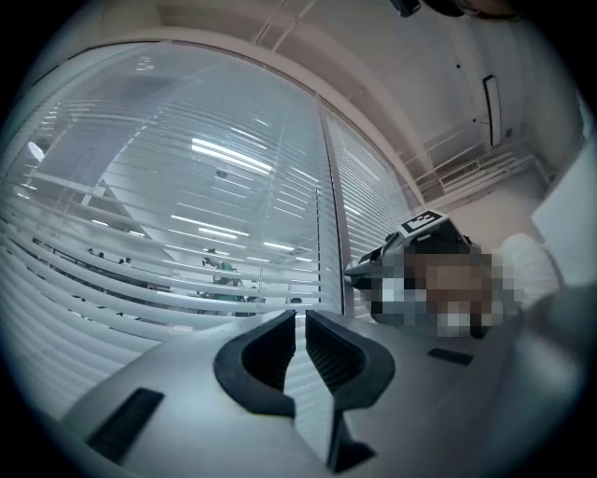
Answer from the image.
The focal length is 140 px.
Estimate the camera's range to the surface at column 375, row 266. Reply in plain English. Approximately 187 mm.
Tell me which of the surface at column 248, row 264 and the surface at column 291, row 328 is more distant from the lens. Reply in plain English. The farther one is the surface at column 248, row 264.
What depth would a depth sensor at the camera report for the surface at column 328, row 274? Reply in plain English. 274 mm or so.
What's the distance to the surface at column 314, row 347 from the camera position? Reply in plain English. Depth: 88 mm.
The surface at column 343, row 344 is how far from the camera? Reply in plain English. Roughly 60 mm from the viewpoint.
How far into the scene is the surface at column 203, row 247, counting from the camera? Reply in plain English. It's about 182 mm away.
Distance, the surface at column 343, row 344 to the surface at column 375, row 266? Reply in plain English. About 154 mm, straight-line.
